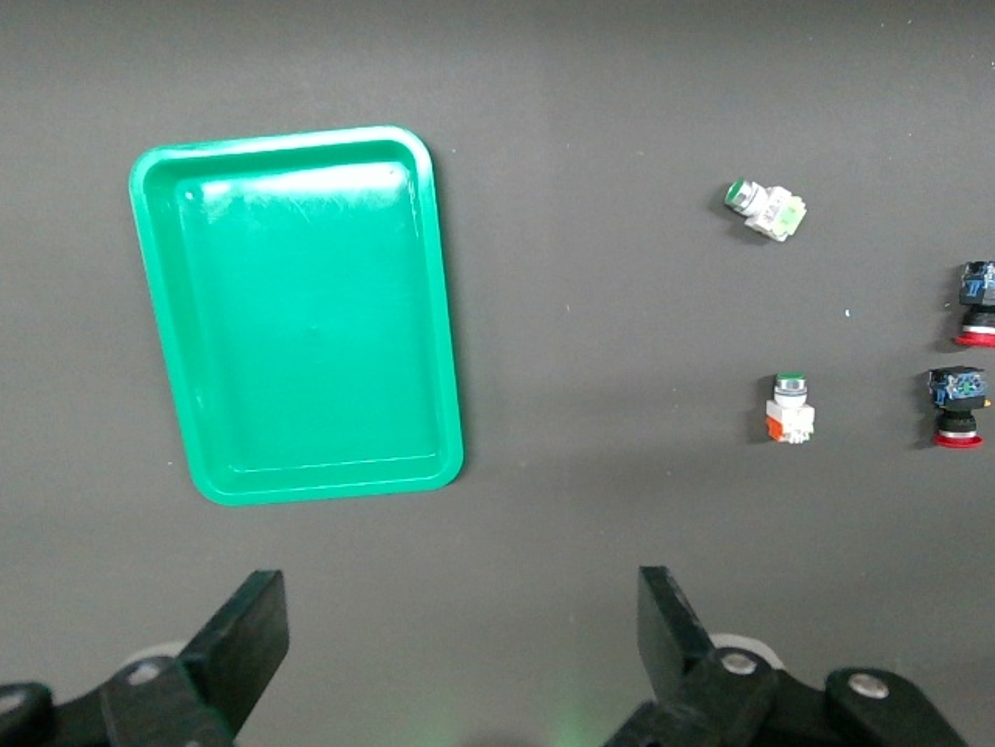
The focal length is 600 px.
### Camera-to-green tray range? I need it in m.
0.556 meters

### Hey, how wide's the green tray? I need it in m.
0.263 meters

